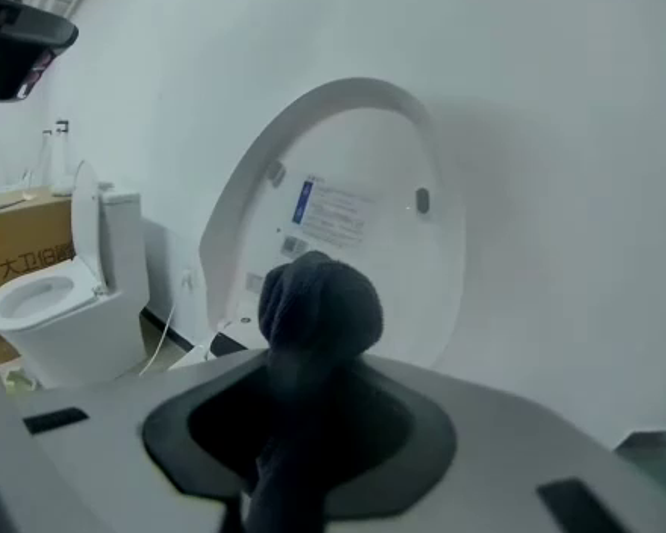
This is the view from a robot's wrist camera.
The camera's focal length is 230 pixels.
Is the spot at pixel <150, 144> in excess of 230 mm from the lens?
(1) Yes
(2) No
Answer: 1
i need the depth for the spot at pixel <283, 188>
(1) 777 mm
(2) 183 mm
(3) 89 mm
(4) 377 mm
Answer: 4
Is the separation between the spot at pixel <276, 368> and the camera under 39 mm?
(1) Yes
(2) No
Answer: 2
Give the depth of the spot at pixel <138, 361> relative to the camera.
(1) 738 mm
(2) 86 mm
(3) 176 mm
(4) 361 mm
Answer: 1
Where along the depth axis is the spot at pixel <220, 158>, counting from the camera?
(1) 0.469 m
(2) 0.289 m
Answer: 1
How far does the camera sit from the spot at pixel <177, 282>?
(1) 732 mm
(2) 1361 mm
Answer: 1
